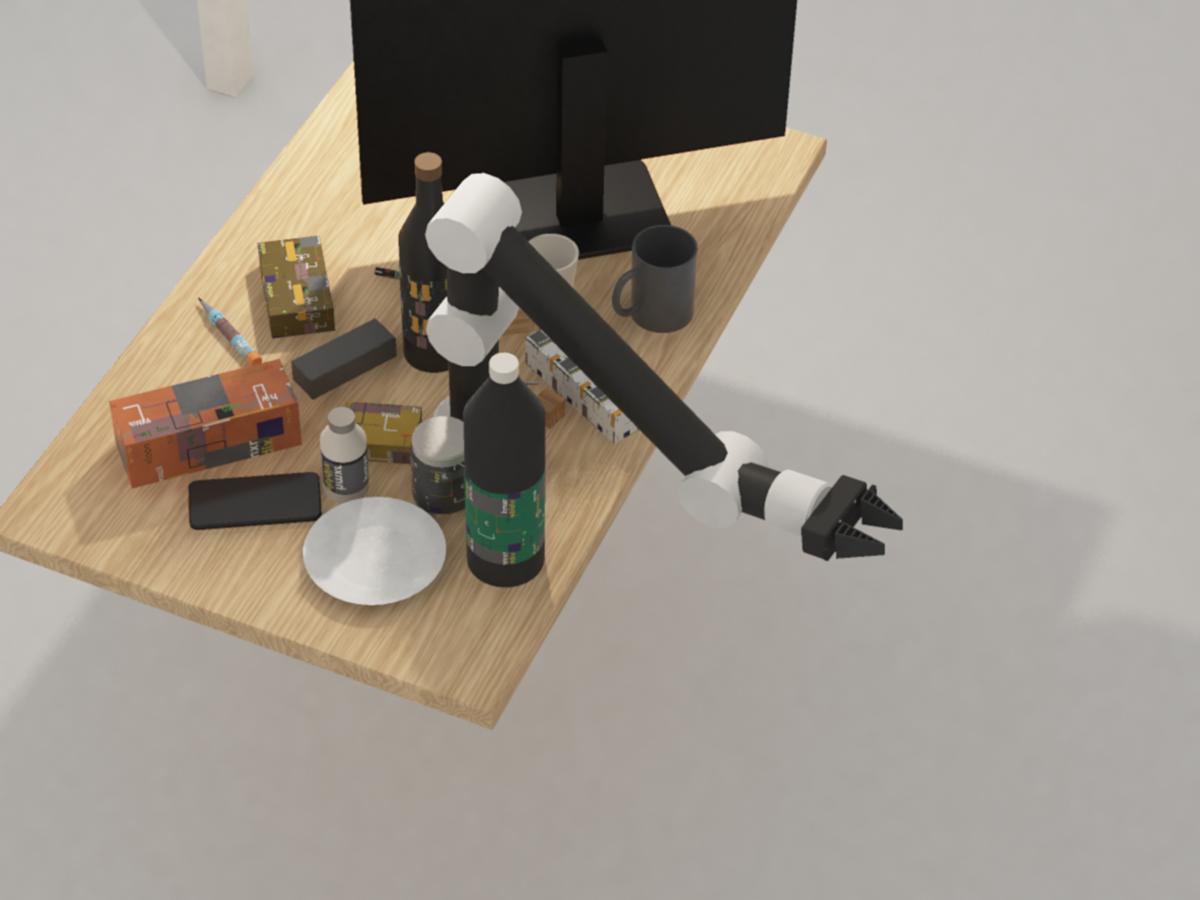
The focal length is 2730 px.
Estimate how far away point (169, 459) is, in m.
3.117
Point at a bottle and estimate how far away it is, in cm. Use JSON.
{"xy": [344, 457], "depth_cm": 306.4}
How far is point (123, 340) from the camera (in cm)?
421.1
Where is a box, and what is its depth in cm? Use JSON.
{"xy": [576, 387], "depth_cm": 320.1}
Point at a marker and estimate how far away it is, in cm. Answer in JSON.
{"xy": [231, 334], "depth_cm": 328.3}
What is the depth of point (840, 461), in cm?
406.6
